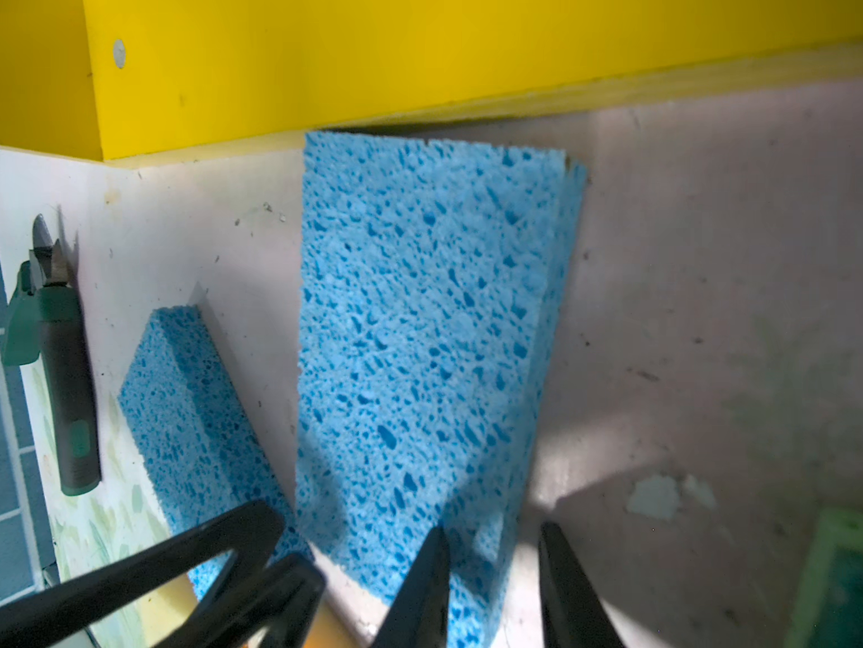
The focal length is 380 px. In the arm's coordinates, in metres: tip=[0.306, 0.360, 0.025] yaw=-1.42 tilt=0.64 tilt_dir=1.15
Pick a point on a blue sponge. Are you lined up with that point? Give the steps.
Blue sponge: pixel (440, 225)
Where the gripper would land if lowered vertically: (484, 543)
Offset right in the picture ≈ -0.006 m
Offset up in the picture ≈ 0.072 m
Picture right, in the arm's axes = (cos(yaw), sin(yaw)) = (cos(-1.42), sin(-1.42)) = (0.150, -0.989)
Picture up, in the arm's axes = (-sin(yaw), cos(yaw)) = (0.989, 0.150)
Move = offset right * picture right + offset up * picture up = -0.006 * (0.150, -0.989) + 0.072 * (0.989, 0.150) = (0.070, 0.017) m
New position = tip + move = (0.306, 0.360) + (0.070, 0.017) = (0.376, 0.377) m
Distance to move = sqrt(0.070^2 + 0.017^2) = 0.072 m
Lined up (within 0.02 m)? 0.072 >= 0.02, so no
